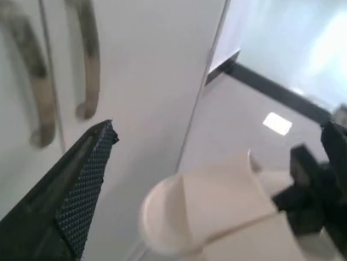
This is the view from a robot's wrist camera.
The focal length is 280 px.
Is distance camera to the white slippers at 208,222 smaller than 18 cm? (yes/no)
No.
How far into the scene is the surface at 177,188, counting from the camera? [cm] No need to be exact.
29 cm.
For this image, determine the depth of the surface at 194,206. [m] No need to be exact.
0.26 m.
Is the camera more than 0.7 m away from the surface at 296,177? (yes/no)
No.
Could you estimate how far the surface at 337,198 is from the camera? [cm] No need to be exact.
22 cm.
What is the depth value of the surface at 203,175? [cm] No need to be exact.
29 cm.
